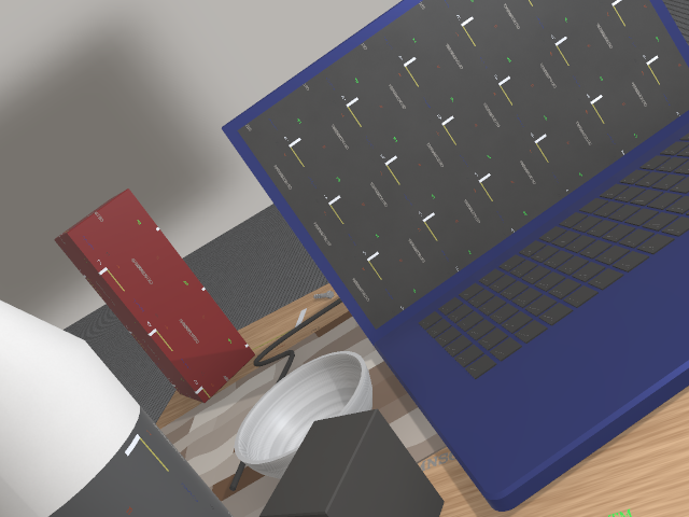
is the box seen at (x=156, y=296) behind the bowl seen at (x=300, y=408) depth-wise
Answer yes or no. yes
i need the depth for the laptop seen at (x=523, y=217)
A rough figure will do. 21 inches
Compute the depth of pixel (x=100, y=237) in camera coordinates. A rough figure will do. 24 inches
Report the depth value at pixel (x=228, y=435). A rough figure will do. 22 inches
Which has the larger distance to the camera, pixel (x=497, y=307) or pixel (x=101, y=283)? pixel (x=101, y=283)
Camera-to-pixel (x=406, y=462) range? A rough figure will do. 13 inches
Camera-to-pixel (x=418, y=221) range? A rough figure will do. 21 inches
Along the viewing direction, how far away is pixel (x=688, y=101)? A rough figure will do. 22 inches
